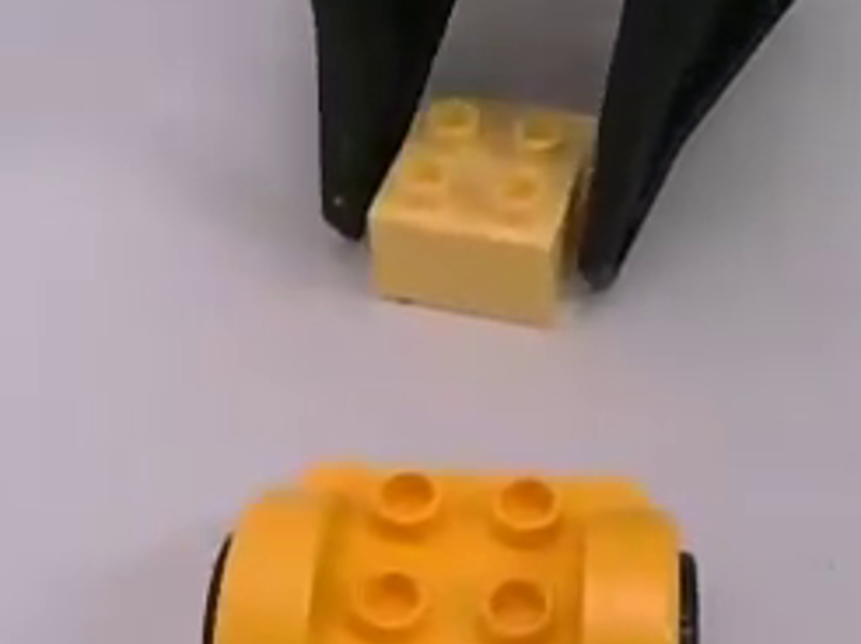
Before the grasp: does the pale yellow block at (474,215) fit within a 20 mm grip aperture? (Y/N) N
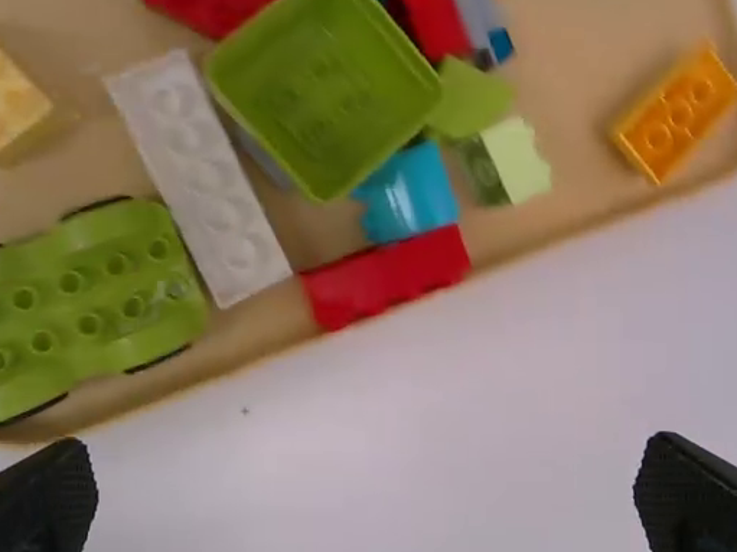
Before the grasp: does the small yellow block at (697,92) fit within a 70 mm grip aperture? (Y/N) Y
